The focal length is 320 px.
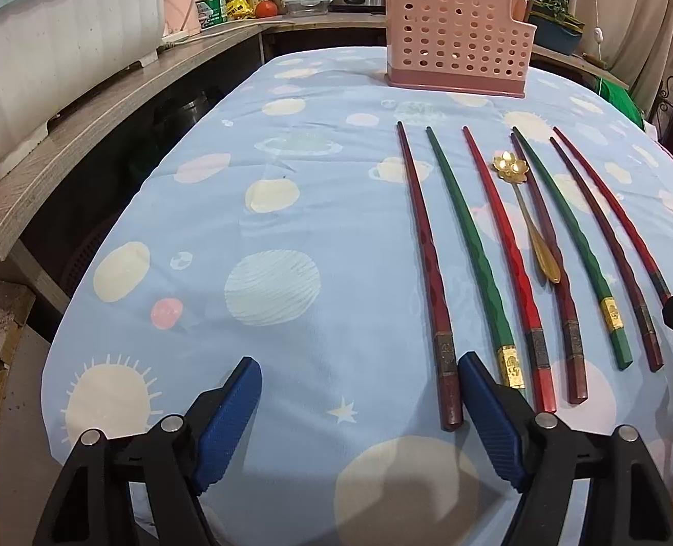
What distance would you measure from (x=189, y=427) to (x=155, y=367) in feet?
0.22

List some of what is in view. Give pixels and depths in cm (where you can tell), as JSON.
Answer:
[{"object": "white dish rack", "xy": [38, 53]}, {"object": "pink perforated utensil holder", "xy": [458, 38], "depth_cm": 26.3}, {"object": "gold flower-handled spoon", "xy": [530, 217], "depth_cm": 17.0}, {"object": "wooden counter", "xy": [99, 110]}]

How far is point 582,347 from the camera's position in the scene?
11.1 centimetres

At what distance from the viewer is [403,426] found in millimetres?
106

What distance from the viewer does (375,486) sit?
9.2 cm

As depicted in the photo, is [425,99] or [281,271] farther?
[425,99]

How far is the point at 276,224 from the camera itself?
177 mm

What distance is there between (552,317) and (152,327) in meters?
0.20

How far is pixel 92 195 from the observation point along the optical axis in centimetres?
48.6

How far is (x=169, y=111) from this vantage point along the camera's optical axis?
1.678 ft

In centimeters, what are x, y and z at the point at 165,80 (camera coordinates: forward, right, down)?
(26.1, -19.2, -21.0)

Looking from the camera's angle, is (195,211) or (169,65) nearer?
(195,211)

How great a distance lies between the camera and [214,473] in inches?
2.74

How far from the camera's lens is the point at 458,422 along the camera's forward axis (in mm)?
102

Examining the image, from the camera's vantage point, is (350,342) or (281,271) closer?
(350,342)

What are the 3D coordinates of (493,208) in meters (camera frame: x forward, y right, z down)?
(0.174, 0.096, -0.040)

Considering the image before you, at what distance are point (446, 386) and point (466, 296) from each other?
4.7 cm

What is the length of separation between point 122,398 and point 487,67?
0.45m
